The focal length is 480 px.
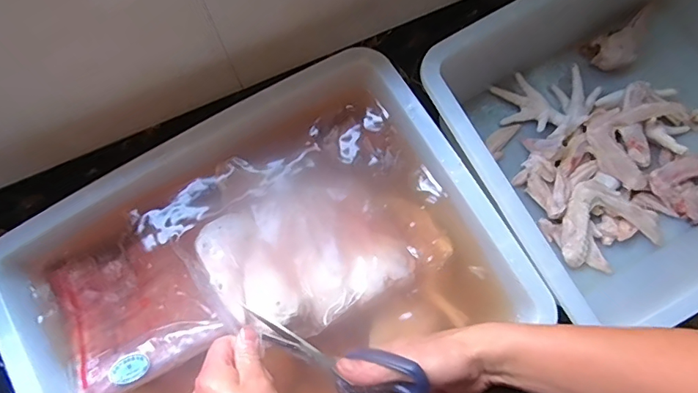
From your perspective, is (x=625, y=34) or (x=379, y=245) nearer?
(x=379, y=245)

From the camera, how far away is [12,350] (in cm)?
45.4

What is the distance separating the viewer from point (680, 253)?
1.982 ft

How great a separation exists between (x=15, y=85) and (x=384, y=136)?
1.268 ft

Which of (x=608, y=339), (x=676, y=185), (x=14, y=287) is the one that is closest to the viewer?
(x=608, y=339)

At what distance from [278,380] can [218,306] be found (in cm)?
14.3

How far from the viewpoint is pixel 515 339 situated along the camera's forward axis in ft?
1.25

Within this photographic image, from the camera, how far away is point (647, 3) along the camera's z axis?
2.254ft

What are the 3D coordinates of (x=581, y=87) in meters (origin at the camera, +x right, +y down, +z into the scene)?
(0.321, -0.150, 0.657)

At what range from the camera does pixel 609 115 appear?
655mm

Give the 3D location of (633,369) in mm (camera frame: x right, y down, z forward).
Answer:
(203, 124, 340)

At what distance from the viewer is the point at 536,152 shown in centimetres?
64.0

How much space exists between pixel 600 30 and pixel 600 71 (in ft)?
0.35

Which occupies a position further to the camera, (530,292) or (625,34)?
(625,34)

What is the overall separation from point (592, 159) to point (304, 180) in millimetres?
385

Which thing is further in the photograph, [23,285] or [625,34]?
[625,34]

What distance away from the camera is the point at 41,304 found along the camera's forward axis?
50.2 cm

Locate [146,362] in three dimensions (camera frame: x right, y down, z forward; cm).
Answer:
(-20.9, 17.1, 49.0)

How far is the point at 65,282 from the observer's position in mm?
523

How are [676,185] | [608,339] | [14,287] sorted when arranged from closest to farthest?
[608,339], [14,287], [676,185]

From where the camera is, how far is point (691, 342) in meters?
0.33

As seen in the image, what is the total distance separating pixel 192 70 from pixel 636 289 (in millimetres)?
613

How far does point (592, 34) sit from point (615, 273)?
1.266 ft
